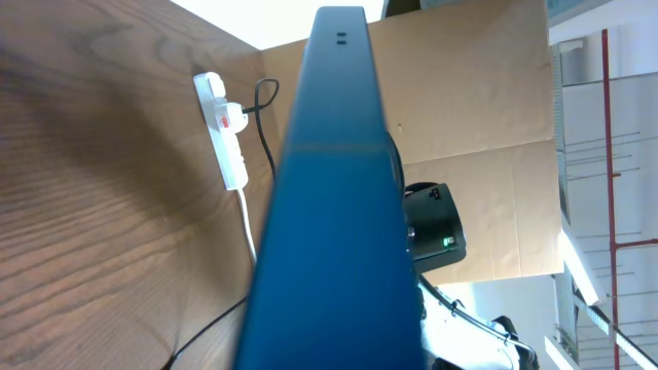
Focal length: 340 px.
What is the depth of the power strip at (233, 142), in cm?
59.2
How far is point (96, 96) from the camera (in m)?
0.341
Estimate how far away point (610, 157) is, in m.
2.794
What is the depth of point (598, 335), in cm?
313.1
